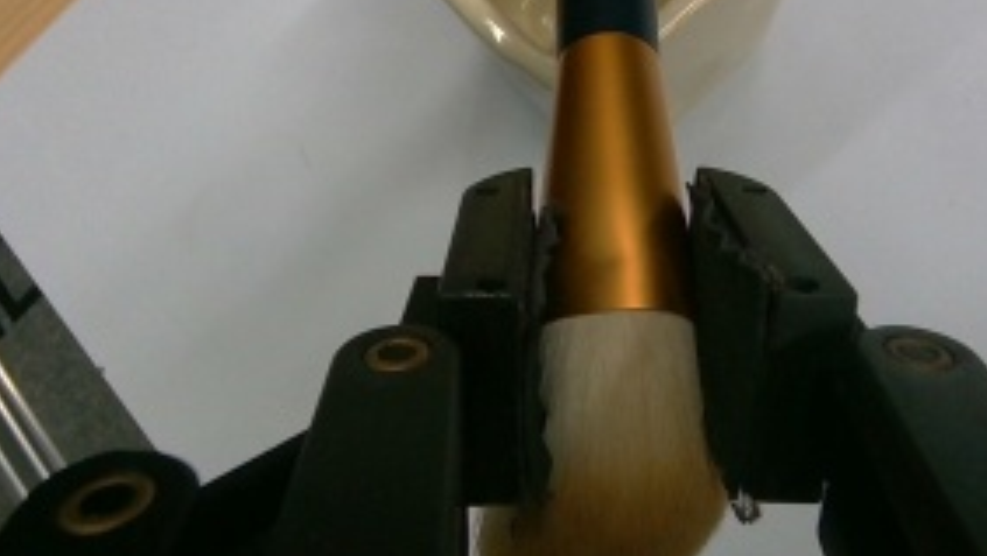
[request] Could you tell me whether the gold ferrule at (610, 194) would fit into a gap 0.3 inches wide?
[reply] no
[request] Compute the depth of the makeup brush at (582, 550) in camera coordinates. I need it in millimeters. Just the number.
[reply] 81
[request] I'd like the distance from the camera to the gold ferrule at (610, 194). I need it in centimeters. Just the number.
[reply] 9.8
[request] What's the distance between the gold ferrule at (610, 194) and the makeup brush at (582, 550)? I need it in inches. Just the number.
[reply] 1.7
